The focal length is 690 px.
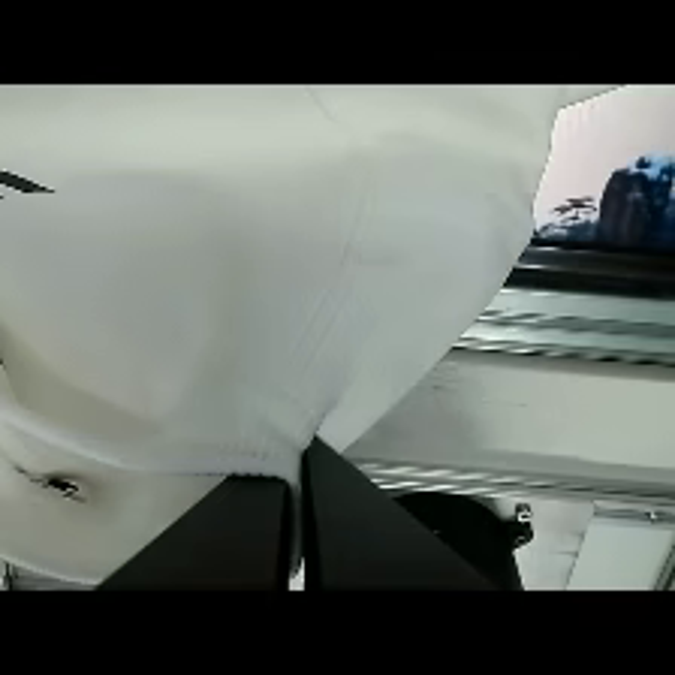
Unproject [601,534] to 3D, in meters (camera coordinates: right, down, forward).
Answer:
(0.202, 0.108, 0.453)

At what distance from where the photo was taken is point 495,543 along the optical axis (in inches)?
16.72

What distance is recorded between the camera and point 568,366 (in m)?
0.40

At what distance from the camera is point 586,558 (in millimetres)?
464

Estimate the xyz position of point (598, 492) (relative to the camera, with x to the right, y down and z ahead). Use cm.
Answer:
(19.4, 7.8, 43.8)

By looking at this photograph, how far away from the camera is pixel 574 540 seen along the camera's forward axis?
0.46m

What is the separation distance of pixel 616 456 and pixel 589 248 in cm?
14.1

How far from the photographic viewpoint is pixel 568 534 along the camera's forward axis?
45.5 centimetres

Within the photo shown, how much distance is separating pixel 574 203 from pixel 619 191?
0.071ft

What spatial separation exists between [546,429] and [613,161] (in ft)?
0.53

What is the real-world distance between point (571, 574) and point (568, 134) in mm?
295

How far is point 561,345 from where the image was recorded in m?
0.39

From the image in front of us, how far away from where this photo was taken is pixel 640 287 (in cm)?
37.2

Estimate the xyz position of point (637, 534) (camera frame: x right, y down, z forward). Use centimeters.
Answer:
(22.4, 10.7, 45.1)

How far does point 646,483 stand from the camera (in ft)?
1.43

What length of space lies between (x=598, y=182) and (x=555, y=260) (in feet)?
0.14

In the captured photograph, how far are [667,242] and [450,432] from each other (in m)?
0.16

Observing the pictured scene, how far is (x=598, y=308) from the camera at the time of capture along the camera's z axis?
14.95 inches
